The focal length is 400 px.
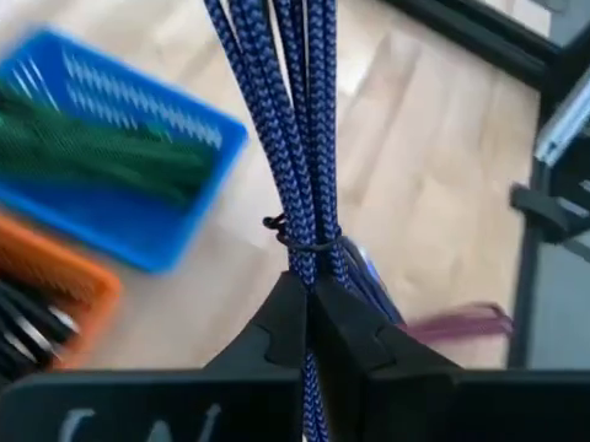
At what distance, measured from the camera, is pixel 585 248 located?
5.331ft

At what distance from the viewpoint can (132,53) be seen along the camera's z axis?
0.33 m

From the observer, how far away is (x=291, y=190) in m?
0.10

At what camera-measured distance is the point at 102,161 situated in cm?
24.6

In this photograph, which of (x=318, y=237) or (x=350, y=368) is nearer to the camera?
(x=350, y=368)

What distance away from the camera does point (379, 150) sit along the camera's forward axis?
370 mm

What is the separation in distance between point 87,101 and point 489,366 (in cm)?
36.0

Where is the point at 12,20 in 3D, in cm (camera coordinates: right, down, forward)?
(-23.0, -16.4, 30.9)

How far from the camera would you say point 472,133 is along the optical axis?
421 millimetres

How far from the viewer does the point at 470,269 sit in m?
0.34

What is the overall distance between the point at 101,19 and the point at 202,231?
0.22 metres

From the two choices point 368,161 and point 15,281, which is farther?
point 368,161

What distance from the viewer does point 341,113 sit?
14.79 inches

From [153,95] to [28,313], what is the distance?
15.2 cm

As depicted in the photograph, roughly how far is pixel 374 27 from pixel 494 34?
0.507ft

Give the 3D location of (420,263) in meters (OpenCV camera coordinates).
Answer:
(0.102, 0.035, 0.330)

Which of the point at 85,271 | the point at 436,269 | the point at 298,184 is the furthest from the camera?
the point at 436,269

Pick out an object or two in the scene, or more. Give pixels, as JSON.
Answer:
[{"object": "thin tie", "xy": [305, 241]}]
